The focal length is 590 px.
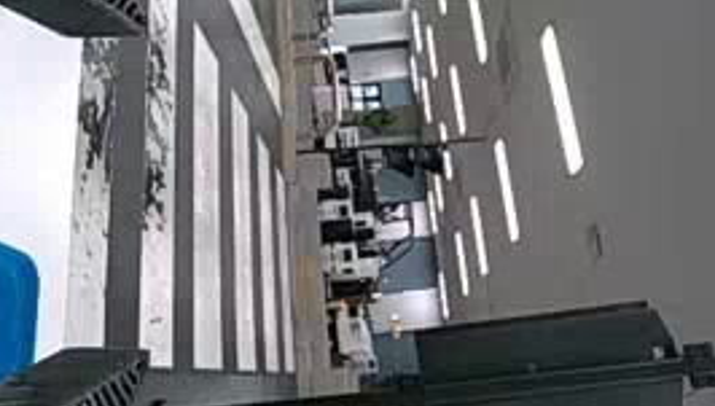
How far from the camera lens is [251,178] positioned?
519.2 centimetres

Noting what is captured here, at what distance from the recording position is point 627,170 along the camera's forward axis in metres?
3.73

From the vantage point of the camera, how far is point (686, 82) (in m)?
2.94

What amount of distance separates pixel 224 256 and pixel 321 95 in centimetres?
462.3

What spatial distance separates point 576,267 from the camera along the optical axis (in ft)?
15.94

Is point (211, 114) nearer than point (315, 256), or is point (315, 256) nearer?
point (211, 114)

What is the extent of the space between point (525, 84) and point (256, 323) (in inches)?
134.06

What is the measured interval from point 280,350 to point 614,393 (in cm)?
456.7

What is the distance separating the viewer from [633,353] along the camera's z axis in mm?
1620

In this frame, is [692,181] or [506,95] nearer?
[692,181]

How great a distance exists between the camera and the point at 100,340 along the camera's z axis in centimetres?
224.1

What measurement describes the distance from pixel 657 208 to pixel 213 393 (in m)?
2.85

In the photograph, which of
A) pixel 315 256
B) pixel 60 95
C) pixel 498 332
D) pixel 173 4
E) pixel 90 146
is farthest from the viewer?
pixel 315 256

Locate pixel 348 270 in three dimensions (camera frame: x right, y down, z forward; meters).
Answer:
(-0.159, 1.123, 9.840)

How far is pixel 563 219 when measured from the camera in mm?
5090

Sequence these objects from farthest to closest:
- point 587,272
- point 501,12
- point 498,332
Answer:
point 501,12, point 587,272, point 498,332

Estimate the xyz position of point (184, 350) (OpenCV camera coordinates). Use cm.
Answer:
(-92.1, 78.5, 311.8)

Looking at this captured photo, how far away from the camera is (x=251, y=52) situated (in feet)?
18.82

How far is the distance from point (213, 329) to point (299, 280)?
374.8 centimetres

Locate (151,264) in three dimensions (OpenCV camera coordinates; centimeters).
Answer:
(-98.4, 29.5, 280.0)

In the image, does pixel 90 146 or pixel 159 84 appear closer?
pixel 90 146

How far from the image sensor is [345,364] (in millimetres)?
9544

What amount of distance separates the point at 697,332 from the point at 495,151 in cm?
399.7
